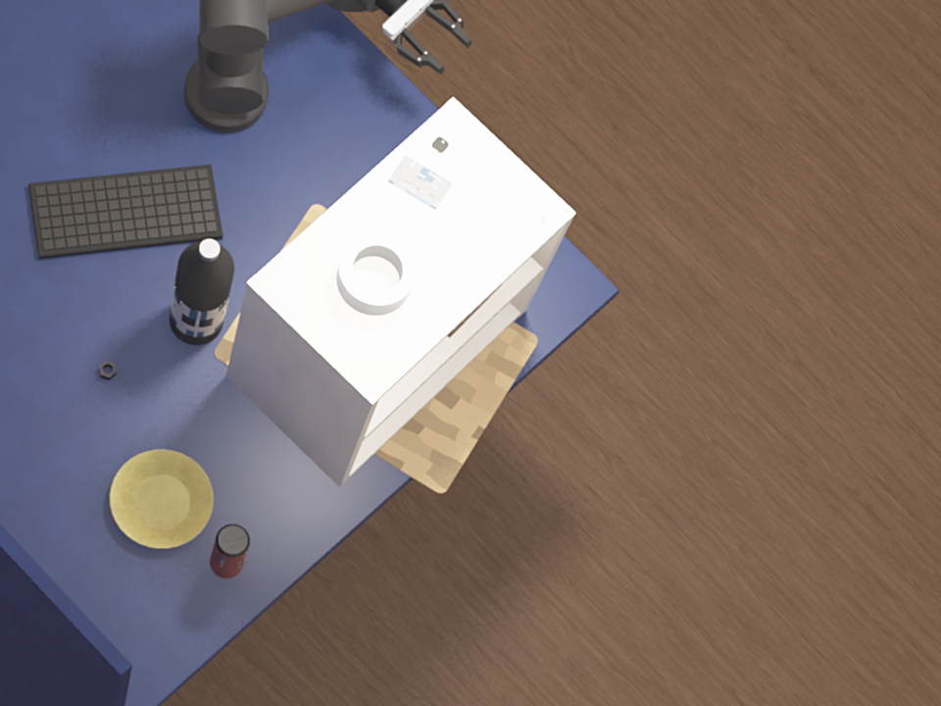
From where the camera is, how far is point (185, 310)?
4.224 m

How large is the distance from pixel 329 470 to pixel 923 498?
4.987 feet

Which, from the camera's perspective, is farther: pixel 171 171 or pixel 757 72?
pixel 757 72

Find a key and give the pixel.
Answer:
(438, 146)

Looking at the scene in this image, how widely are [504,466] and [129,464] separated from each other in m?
1.122

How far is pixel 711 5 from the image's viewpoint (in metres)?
5.610

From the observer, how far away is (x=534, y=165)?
213.39 inches

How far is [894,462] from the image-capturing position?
5.326 meters

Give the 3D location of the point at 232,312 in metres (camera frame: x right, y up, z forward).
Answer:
(-0.387, 0.066, 4.383)

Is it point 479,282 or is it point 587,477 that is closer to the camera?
point 479,282

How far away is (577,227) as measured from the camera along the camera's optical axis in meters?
5.388

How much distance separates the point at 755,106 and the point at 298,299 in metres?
1.846

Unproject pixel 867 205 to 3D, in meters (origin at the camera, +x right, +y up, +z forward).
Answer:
(0.814, 0.302, 5.510)

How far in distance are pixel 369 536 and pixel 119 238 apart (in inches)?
38.46

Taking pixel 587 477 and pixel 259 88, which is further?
pixel 587 477

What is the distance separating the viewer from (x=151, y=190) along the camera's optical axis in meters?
4.413

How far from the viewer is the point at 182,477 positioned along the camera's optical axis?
4.267m

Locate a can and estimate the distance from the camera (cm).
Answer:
[229,551], 410.7 cm

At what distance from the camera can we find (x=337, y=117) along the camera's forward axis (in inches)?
178.38
